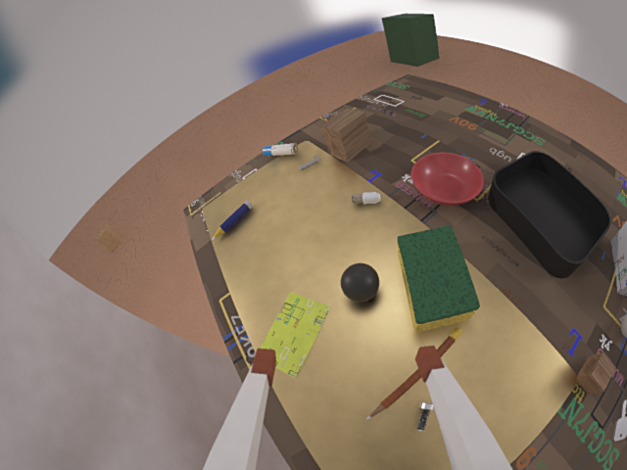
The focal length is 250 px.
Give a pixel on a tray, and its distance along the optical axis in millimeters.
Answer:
(549,211), 228 millimeters

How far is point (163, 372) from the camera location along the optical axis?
51.6cm

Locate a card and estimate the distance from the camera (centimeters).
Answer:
[295, 332], 25.7 centimeters

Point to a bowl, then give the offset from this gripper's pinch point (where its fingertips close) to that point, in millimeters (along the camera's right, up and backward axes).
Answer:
[447, 178], offset (169, 142, -194)

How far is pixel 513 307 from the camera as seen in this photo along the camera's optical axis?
0.631ft

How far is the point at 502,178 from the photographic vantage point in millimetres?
269

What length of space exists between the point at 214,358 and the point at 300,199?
0.768 meters

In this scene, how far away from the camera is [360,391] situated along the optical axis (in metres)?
0.202

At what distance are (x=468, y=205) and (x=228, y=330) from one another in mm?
343

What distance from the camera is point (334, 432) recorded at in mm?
183

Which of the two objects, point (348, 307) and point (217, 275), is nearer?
point (348, 307)

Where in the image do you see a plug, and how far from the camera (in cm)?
[365, 198], 32.2 cm

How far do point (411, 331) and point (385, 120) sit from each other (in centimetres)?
39.3

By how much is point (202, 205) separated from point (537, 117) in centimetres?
246.3

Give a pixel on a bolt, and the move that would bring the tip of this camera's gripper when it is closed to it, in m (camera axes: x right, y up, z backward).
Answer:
(424,415), offset (0.077, -0.092, -0.044)

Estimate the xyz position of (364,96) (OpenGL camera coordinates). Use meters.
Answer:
(0.124, 0.335, -0.537)

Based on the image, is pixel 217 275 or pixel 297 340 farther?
pixel 217 275

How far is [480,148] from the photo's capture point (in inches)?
13.04

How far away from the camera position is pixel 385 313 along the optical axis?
9.45 inches

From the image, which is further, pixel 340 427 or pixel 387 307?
pixel 387 307

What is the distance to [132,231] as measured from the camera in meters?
2.105

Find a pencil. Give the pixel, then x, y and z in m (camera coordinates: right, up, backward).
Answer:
(415,375), at (0.091, -0.126, -0.188)

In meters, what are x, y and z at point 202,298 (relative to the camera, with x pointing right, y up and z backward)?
(-0.643, -0.365, -1.327)
